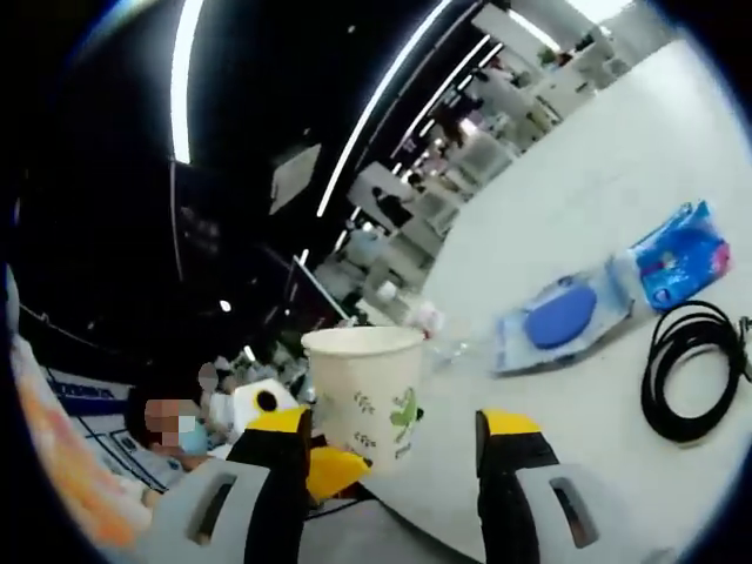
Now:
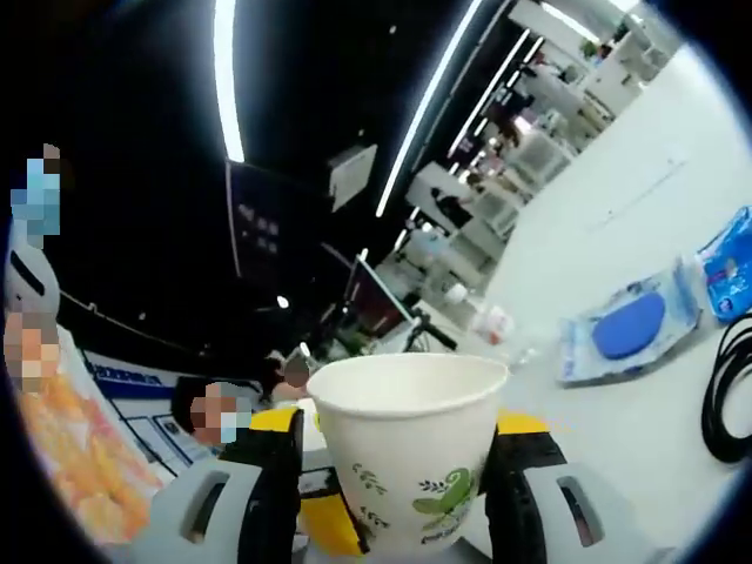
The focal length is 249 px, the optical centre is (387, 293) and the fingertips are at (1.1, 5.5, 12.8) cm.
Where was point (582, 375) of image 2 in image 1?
[514, 365]
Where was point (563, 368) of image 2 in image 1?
[495, 359]
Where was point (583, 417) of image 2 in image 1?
[518, 405]
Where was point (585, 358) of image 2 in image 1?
[517, 349]
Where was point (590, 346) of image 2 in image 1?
[522, 337]
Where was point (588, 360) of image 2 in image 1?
[519, 350]
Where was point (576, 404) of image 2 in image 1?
[510, 393]
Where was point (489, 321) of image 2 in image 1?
[420, 317]
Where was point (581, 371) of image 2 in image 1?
[512, 362]
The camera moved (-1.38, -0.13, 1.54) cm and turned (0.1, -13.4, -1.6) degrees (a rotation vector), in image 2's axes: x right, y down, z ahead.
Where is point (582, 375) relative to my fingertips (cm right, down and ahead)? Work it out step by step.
In image 1: (514, 365)
Lens distortion: too large to triangulate
Estimated depth: about 21.6 cm
Right of the camera: about 23.1 cm
Down from the camera: about 9.8 cm
Offset = (right, down, depth) - fingertips = (23.1, 9.8, 21.6) - (1.1, 5.5, 12.8) = (22.0, 4.3, 8.8) cm
Would closing now pinch that exact spot? no
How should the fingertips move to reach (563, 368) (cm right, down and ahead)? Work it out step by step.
In image 1: (495, 359)
Lens distortion: too large to triangulate
Estimated depth: about 25.3 cm
Right of the camera: about 22.8 cm
Down from the camera: about 9.8 cm
Offset = (right, down, depth) - fingertips = (22.8, 9.8, 25.3) - (1.1, 5.5, 12.8) = (21.7, 4.3, 12.5) cm
Would closing now pinch that exact spot? no
